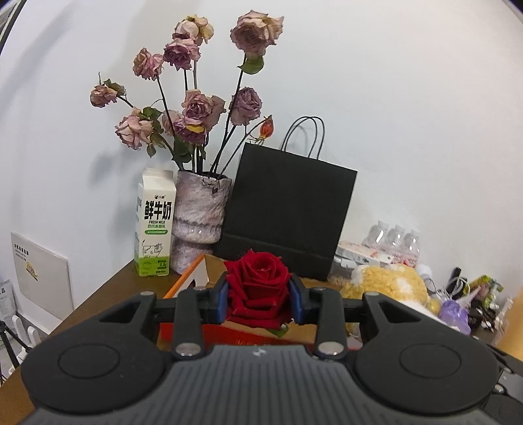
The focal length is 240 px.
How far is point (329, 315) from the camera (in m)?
0.079
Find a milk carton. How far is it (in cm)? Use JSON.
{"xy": [157, 189], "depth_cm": 46.3}
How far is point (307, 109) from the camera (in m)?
0.578
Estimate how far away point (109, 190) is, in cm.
62.4
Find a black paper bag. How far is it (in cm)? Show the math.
Pixel: (287, 204)
Edge pixels: (229, 197), (341, 229)
Apparent size = sqrt((341 - 229)^2 + (229 - 197)^2) = 116 px
Physical size: about 25.1 cm
Depth = focal length * physical size / apparent size = 240 * 25.1 / 116 = 51.9 cm
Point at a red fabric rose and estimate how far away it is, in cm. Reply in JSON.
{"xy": [258, 278], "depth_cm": 13.3}
